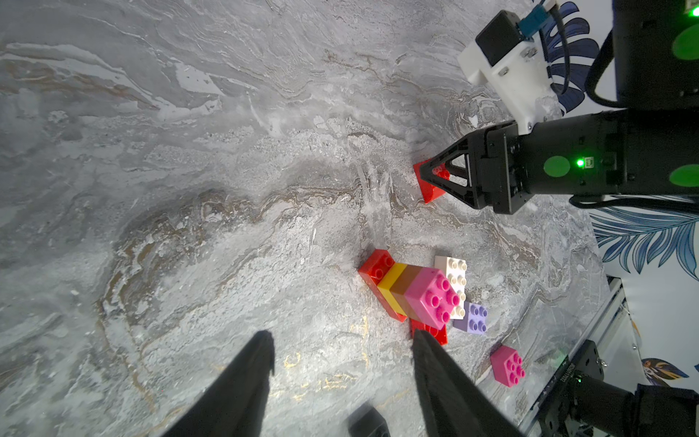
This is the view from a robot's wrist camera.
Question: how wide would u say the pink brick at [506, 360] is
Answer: Around 38 mm.

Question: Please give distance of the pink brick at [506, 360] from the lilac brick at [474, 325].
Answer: Around 77 mm.

